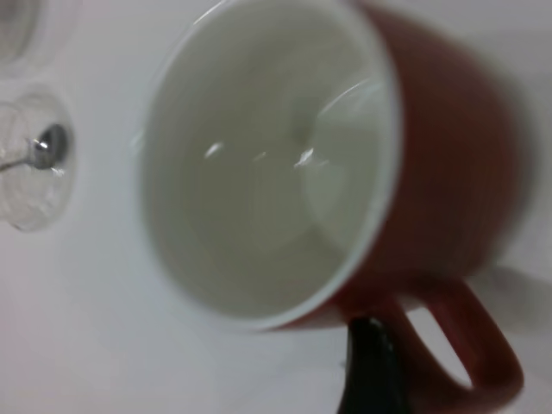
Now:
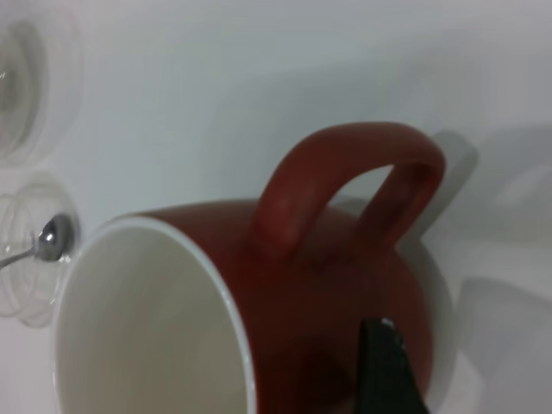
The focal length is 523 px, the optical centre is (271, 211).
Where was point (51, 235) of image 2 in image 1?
[45, 144]
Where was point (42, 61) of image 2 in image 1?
out of view
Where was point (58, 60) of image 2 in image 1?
out of view
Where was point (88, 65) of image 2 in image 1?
out of view
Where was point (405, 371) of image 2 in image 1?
on the gripper
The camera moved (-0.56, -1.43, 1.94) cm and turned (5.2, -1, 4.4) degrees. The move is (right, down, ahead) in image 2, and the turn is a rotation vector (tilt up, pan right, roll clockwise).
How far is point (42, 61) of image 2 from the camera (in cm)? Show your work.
Same point in image 1: out of view, so can't triangulate
Depth by eye ≈ 30.5 cm
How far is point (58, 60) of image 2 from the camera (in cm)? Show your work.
Same point in image 1: out of view, so can't triangulate
Depth by eye ≈ 29.6 cm
